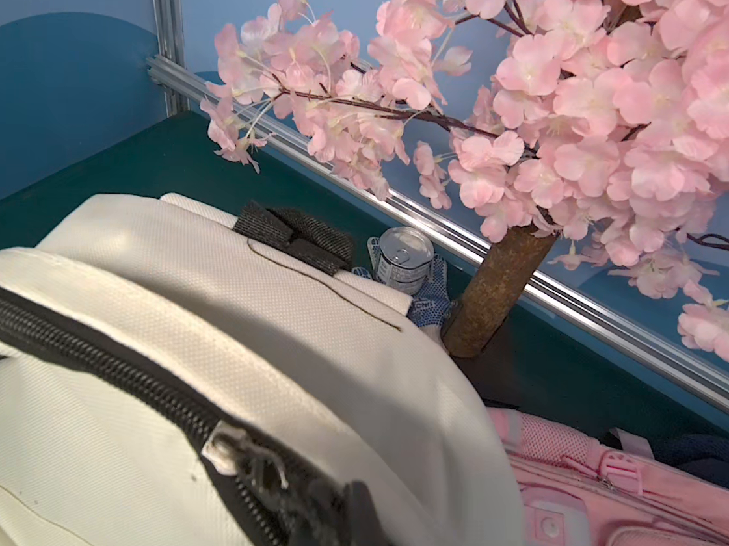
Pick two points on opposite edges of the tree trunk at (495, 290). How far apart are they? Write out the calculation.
Physical size ≈ 5.3 cm
Edges: (474, 276), (514, 303)
Size in pixels = √((514 − 474)² + (303 − 276)²) = 48 px
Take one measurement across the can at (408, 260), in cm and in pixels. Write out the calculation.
Physical size ≈ 7.3 cm
Edges: (381, 251), (430, 267)
Size in pixels = √((430 − 381)² + (267 − 251)²) = 52 px
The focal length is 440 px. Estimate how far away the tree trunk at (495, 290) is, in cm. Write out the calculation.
Depth = focal length × physical size ÷ size in pixels = 440 × 5.3 ÷ 48 = 48.6 cm
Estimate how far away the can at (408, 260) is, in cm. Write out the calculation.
Depth = focal length × physical size ÷ size in pixels = 440 × 7.3 ÷ 52 = 61.8 cm
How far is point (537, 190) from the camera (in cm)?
32.4
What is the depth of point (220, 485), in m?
0.095
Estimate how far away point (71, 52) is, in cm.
69.2
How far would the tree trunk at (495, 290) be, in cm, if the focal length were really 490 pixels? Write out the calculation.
Depth = focal length × physical size ÷ size in pixels = 490 × 5.3 ÷ 48 = 54.1 cm
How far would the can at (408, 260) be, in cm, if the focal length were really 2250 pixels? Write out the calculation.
Depth = focal length × physical size ÷ size in pixels = 2250 × 7.3 ÷ 52 = 315.9 cm
